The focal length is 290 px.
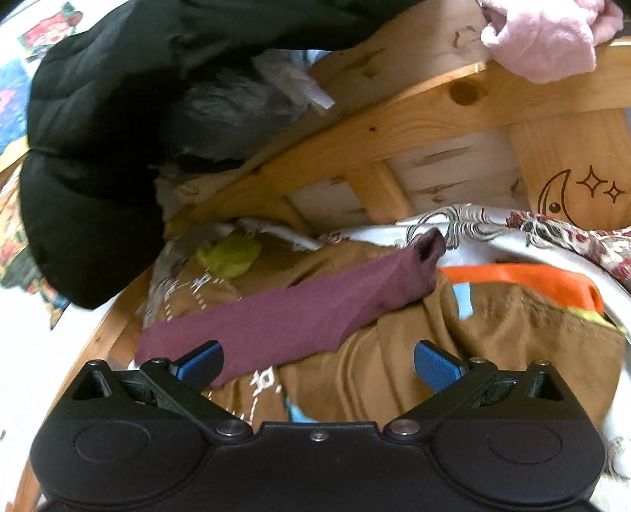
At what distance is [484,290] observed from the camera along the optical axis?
157 mm

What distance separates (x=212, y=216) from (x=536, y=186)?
539 mm

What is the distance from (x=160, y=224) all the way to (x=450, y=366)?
0.42 metres

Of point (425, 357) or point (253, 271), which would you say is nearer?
point (425, 357)

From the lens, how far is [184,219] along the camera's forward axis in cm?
62.0

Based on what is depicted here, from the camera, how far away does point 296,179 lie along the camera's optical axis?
14.29 inches

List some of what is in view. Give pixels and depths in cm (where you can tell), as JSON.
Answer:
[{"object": "bed rail", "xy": [394, 130], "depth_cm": 24.9}, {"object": "cuff", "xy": [429, 246]}]

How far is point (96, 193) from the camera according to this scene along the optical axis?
283 mm

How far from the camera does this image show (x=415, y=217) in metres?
0.31

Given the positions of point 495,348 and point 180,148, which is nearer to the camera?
point 495,348

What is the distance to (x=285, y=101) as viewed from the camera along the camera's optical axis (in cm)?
20.7

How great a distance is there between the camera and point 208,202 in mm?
552

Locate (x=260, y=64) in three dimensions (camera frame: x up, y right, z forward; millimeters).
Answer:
(160, -46, 182)

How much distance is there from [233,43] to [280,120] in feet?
0.30

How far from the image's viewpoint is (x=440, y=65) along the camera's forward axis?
19.8 centimetres

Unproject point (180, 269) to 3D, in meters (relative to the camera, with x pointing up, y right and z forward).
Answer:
(0.004, -0.244, 0.476)

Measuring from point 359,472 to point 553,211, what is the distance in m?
0.29
